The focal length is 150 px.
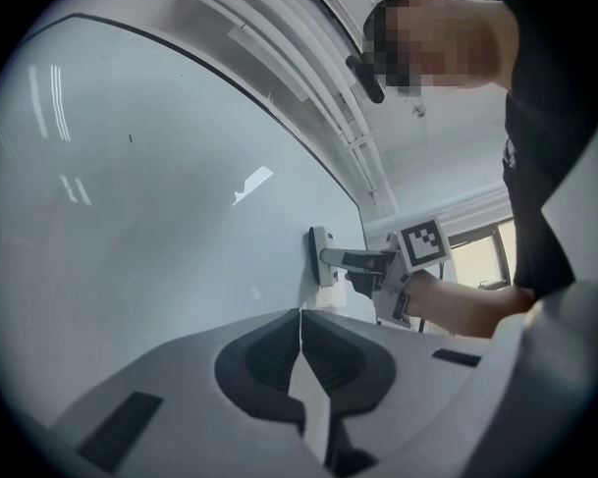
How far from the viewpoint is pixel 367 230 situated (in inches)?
75.50

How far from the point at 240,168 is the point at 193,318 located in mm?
196

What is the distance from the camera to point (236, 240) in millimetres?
165

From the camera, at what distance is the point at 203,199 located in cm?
14.4

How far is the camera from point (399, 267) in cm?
17.8

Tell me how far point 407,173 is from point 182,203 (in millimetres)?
2806

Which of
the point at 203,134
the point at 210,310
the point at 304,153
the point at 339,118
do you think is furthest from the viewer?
the point at 339,118

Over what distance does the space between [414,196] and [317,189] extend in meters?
2.251

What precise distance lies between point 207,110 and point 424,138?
9.965 feet

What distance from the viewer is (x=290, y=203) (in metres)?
0.270

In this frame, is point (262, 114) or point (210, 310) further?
point (262, 114)

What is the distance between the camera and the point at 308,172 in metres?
0.375

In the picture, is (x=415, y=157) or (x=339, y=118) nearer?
(x=339, y=118)

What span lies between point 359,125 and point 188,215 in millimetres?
1787

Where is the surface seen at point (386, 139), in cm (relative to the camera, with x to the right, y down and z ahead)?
(138.8, -158.0, 188.3)

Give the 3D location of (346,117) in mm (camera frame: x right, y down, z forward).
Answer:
(511, -1331, 1299)

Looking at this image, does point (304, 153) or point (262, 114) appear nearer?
point (262, 114)

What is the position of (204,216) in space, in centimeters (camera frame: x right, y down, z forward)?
(-10.0, -2.4, 14.2)

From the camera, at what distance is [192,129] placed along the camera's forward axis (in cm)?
14.4

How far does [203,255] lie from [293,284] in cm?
13.2

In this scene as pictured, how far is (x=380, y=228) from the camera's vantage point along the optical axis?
182.1 centimetres

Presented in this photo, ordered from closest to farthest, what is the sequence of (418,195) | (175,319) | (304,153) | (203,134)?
1. (175,319)
2. (203,134)
3. (304,153)
4. (418,195)

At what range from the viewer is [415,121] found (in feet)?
4.875
